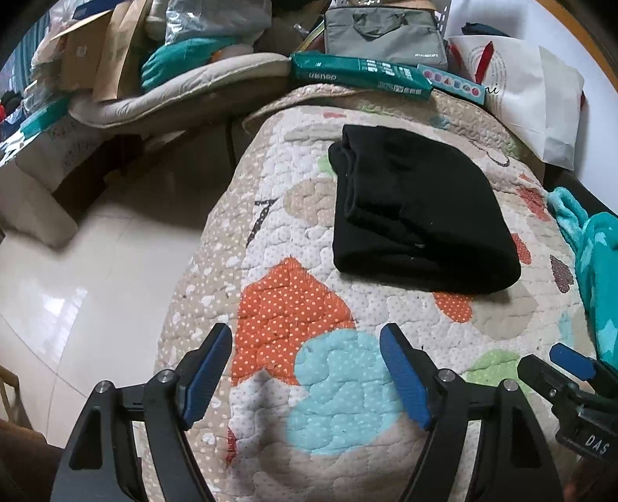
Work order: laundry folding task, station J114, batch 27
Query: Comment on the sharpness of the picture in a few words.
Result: Mostly sharp and clear
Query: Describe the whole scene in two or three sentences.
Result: A folded black garment lies on a patterned quilt, with black gripper jaws with blue pads in the foreground. Behind it are bags, boxes and a grey case, and a cushioned seat piled with items stands to the left. A shiny light-coloured floor shows on the left, and teal fabric hangs at the right edge.
Query: Distance of the quilted bed located at x=268, y=240 from the lens? [millimeters]
Result: 210 mm
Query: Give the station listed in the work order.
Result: J114
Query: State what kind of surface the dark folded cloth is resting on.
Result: It is resting on a quilt with a colourful pattern of hearts and other shapes.
